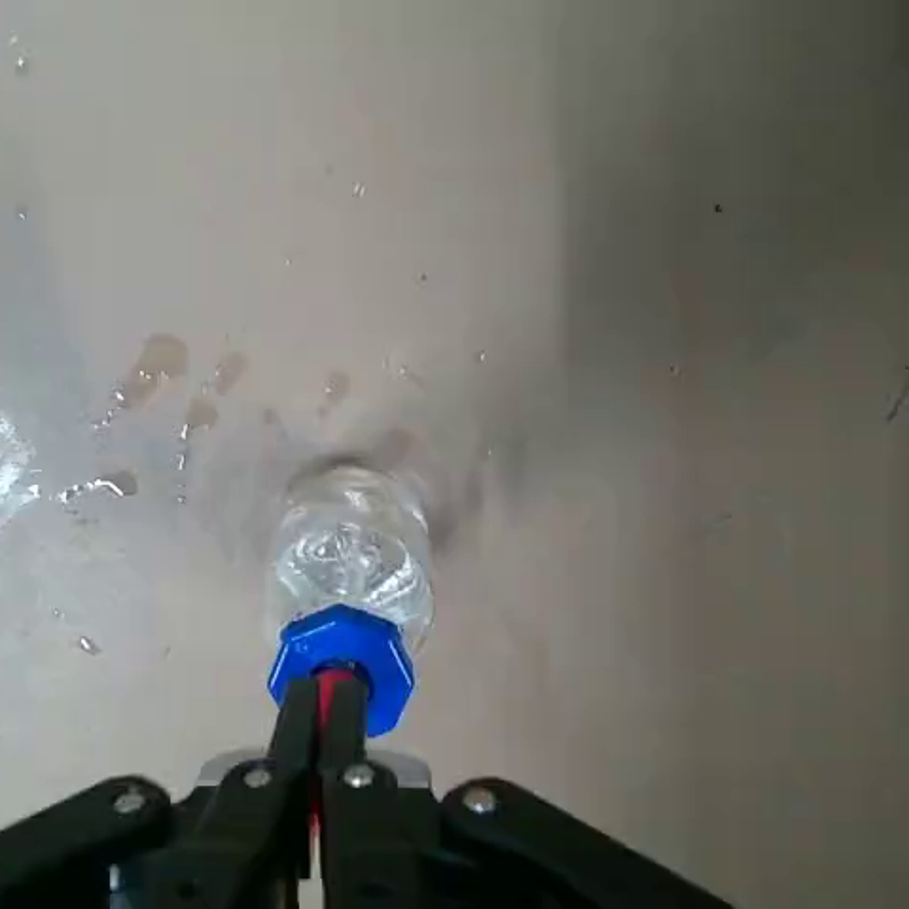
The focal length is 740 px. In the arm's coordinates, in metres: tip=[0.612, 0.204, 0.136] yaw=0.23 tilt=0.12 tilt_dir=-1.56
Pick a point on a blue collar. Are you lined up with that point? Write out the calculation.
Blue collar: pixel (341, 654)
Spot straight below the gripper: (336, 664)
Offset right in the picture ≈ 0.001 m
Offset up in the picture ≈ 0.003 m
Picture right, in the arm's axes = (cos(yaw), sin(yaw)) = (cos(0.23), sin(0.23)) = (0.974, 0.228)
Picture up, in the arm's axes = (-sin(yaw), cos(yaw)) = (-0.228, 0.974)
Move = offset right × picture right + offset up × picture up = 0.001 × (0.974, 0.228) + 0.003 × (-0.228, 0.974) = (0.000, 0.003) m
Target = tip + move = (0.612, 0.204) + (0.000, 0.003) = (0.612, 0.207) m
Distance to move = √(0.000² + 0.003²) = 0.003 m
Lined up (within 0.02 m)? 0.003 < 0.02, so yes
